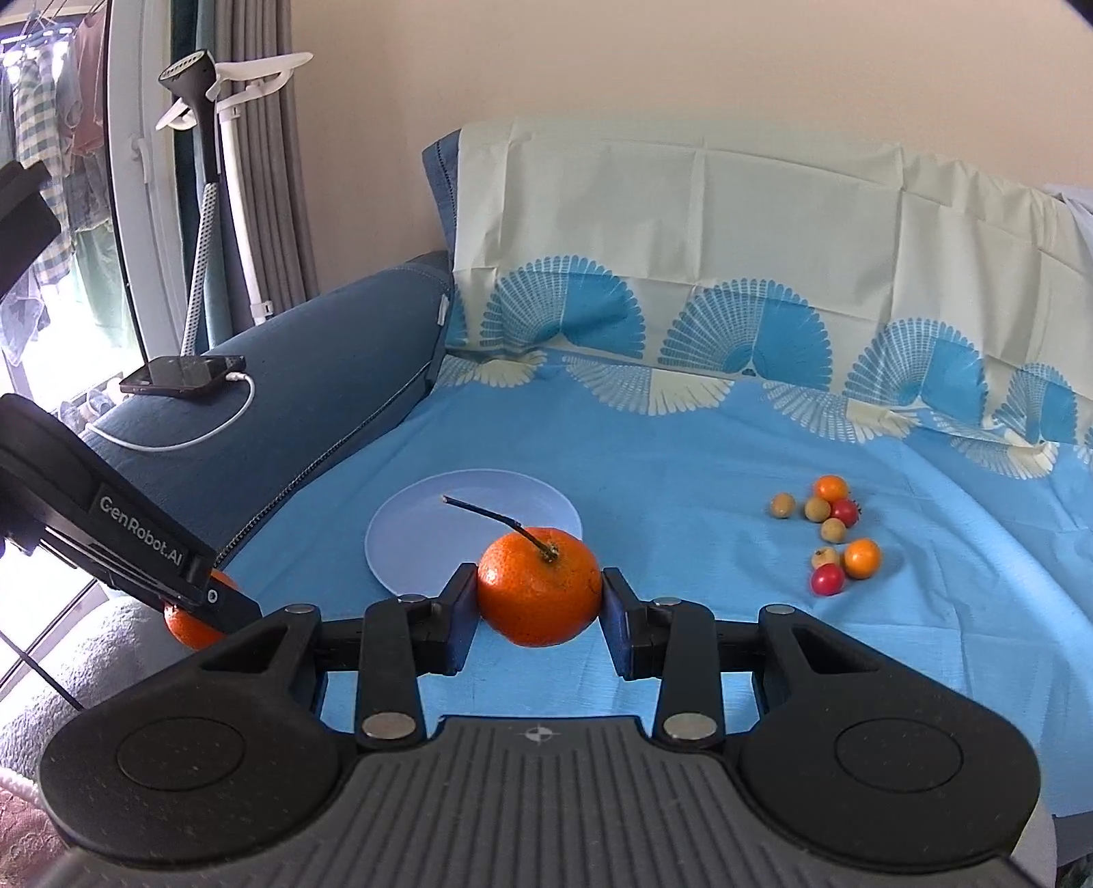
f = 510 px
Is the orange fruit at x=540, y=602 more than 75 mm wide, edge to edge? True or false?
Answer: False.
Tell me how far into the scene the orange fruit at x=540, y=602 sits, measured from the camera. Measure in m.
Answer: 0.118
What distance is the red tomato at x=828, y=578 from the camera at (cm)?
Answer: 38.5
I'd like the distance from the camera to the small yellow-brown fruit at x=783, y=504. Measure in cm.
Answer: 48.0
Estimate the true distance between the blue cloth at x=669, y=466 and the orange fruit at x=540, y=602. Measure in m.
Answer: 0.476
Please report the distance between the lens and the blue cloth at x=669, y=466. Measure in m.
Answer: 0.571
